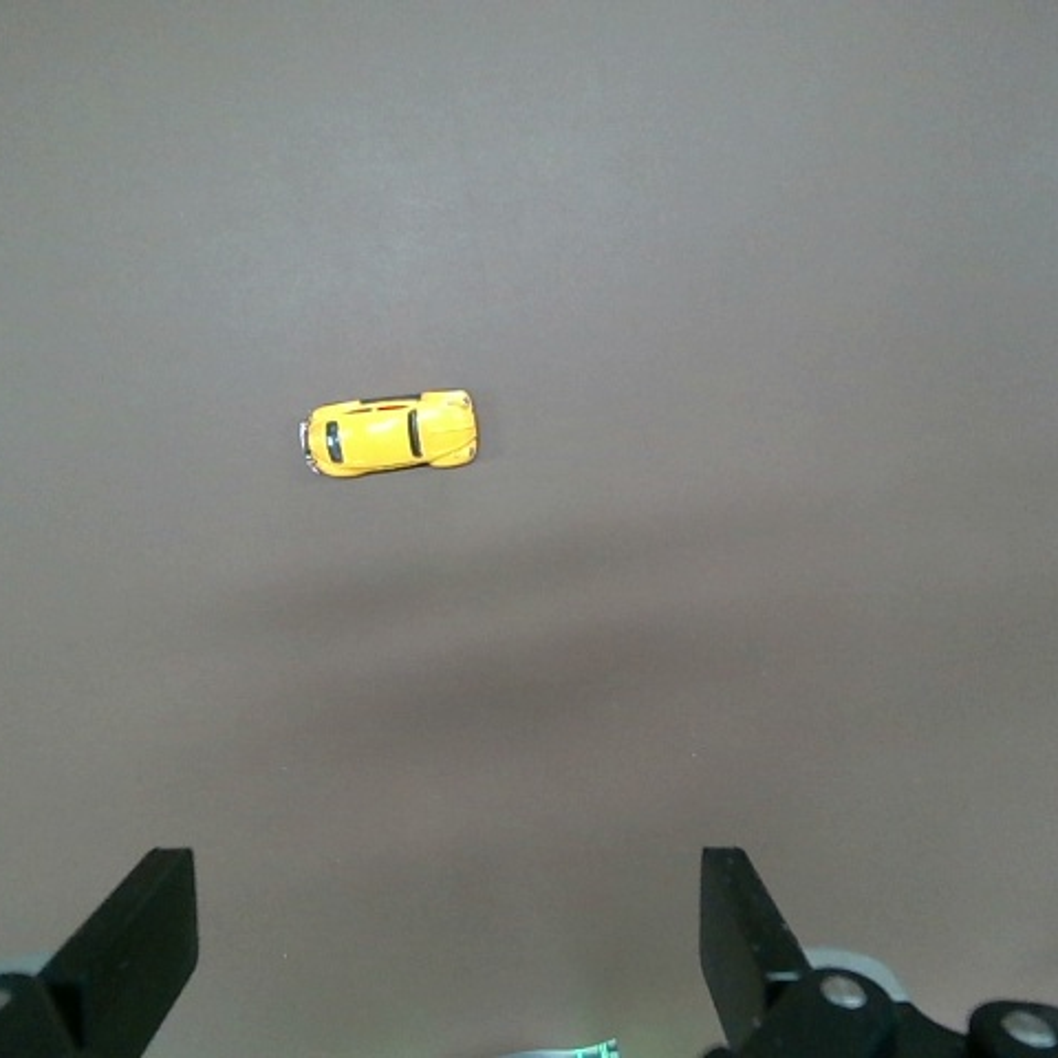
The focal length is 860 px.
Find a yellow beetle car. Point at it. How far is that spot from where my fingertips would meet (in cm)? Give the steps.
Where the fingertips would meet: pixel (451, 861), depth ≈ 16.4 cm
Yellow beetle car: pixel (353, 439), depth ≈ 52.8 cm
Forward = object depth - fingertip depth = 52.8 - 16.4 = 36.4 cm
Right of the fingertips ≈ -8.3 cm
Down from the fingertips ≈ -12.3 cm
Distance = sqrt(forward^2 + right^2 + down^2) = sqrt(36.4^2 + (-8.3)^2 + (-12.3)^2) = 39.3 cm
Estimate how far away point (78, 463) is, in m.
0.548
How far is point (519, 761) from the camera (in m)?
0.606
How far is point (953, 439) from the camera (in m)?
0.571
